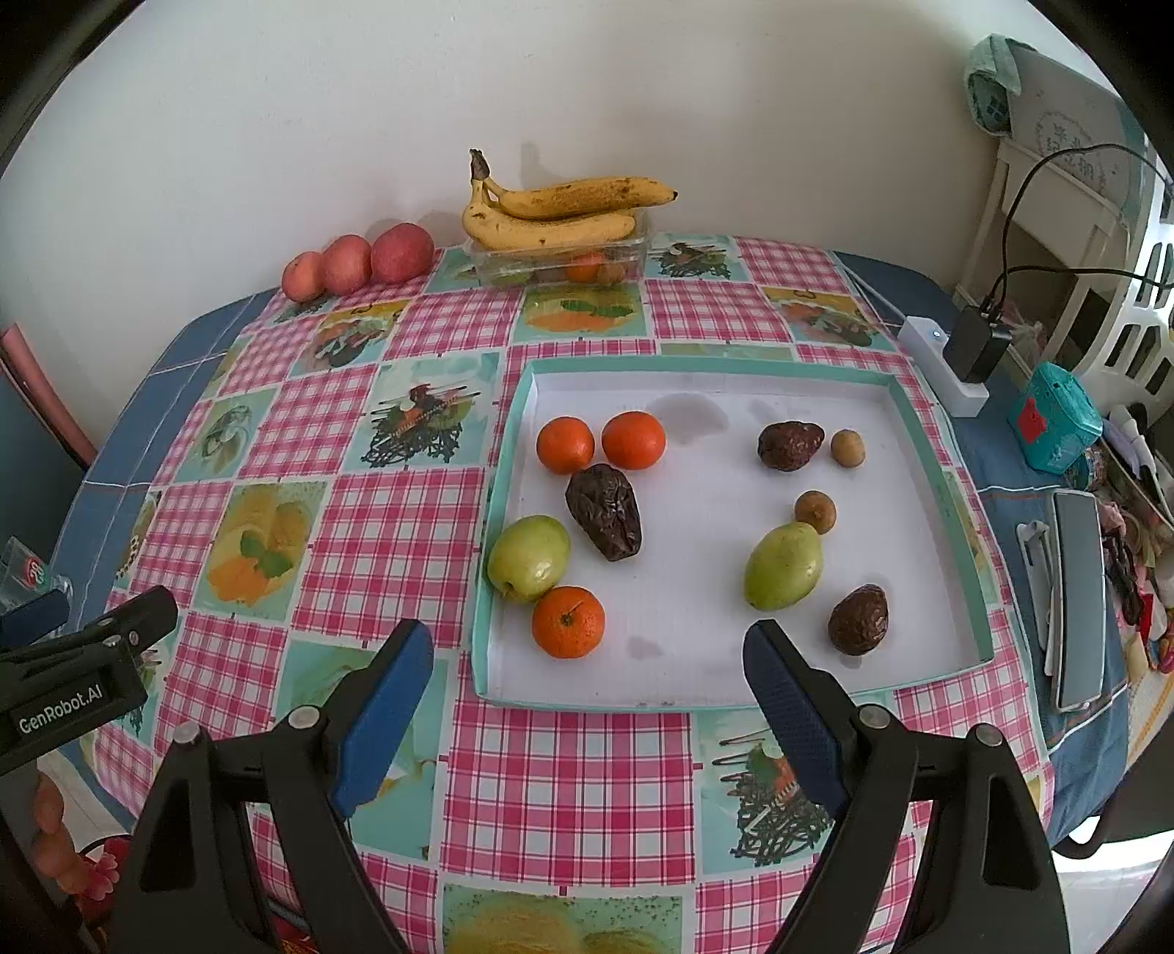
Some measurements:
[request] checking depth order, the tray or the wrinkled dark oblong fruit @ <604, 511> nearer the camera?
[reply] The wrinkled dark oblong fruit.
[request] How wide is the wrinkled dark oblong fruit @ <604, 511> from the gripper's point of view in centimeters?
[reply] 3.4 cm.
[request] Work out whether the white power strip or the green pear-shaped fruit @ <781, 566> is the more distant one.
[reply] The white power strip.
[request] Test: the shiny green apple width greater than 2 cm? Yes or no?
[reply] Yes.
